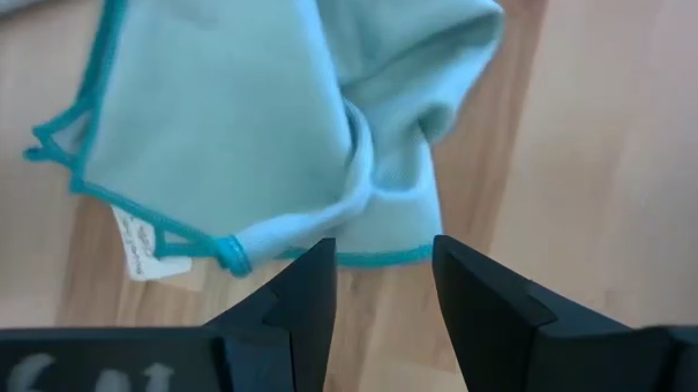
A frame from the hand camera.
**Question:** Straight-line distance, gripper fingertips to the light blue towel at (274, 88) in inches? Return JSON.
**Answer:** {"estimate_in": 3.6}

